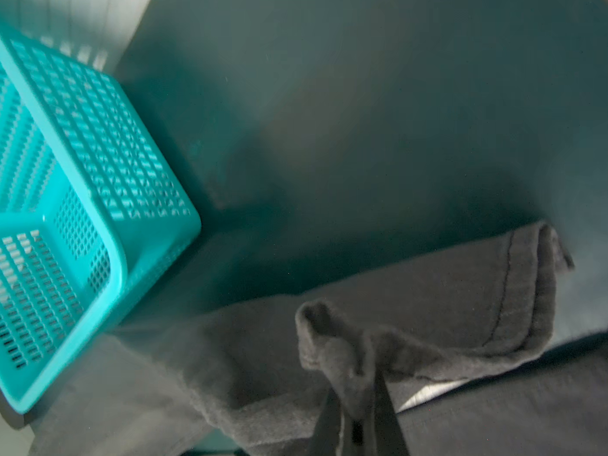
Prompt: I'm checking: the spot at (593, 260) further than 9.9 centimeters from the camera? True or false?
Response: True

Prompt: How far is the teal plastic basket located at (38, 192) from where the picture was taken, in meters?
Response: 0.471 meters

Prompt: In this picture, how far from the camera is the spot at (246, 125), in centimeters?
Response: 27.8 centimeters

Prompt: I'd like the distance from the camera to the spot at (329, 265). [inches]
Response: 10.2 inches

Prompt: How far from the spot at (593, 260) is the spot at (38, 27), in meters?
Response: 0.494 meters

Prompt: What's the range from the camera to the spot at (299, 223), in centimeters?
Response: 26.7 centimeters

